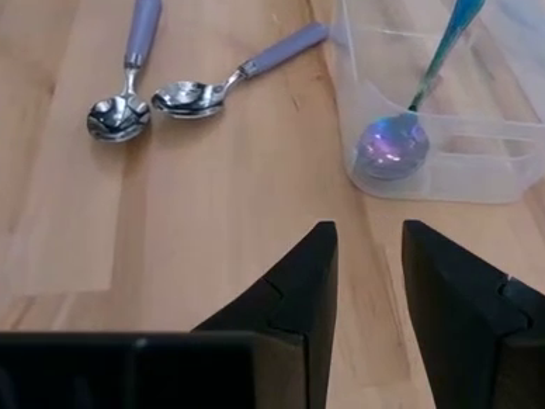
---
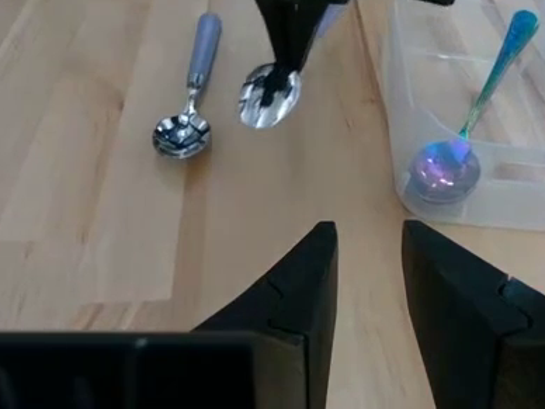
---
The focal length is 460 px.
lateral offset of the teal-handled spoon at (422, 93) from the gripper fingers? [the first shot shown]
0.057 m right.
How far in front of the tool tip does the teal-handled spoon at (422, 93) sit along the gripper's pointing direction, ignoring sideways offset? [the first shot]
~0.247 m.
